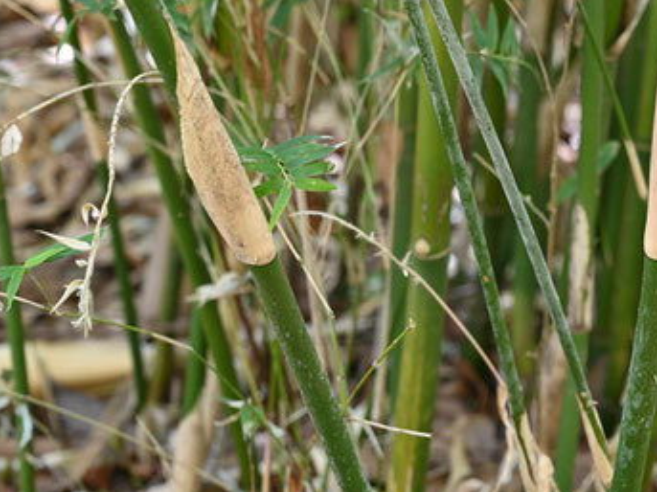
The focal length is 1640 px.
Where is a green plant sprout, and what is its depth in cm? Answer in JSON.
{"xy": [290, 169], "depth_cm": 122.2}
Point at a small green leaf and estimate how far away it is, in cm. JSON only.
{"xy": [56, 253], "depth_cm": 118.9}
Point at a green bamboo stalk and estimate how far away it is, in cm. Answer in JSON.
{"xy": [585, 228], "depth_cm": 154.0}
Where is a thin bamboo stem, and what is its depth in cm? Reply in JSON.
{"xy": [171, 178], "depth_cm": 165.2}
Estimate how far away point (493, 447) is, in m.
2.12
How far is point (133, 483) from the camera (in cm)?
210.5
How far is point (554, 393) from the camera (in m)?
1.72
